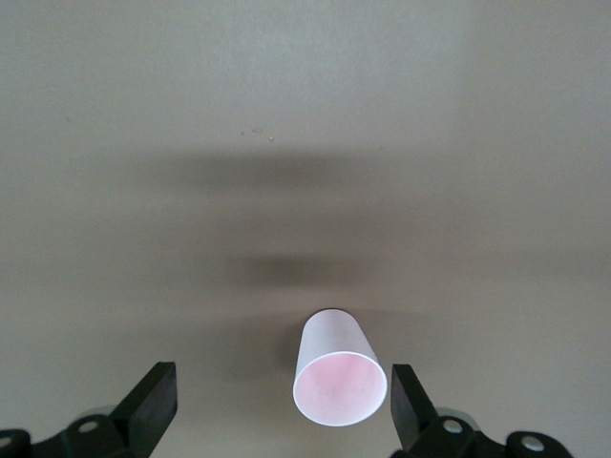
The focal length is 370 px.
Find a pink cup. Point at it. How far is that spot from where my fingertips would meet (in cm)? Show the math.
Where the fingertips would meet: at (285, 373), depth ≈ 16.4 cm
Pink cup: at (348, 363), depth ≈ 36.5 cm
Forward = object depth − fingertip depth = 36.5 − 16.4 = 20.1 cm
Right of the fingertips ≈ 5.0 cm
Down from the fingertips ≈ 6.6 cm
Straight-line distance = √(forward² + right² + down²) = √(20.1² + 5.0² + 6.6²) = 21.7 cm
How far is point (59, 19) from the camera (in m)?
0.271
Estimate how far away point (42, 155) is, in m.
0.303
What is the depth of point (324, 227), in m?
0.336
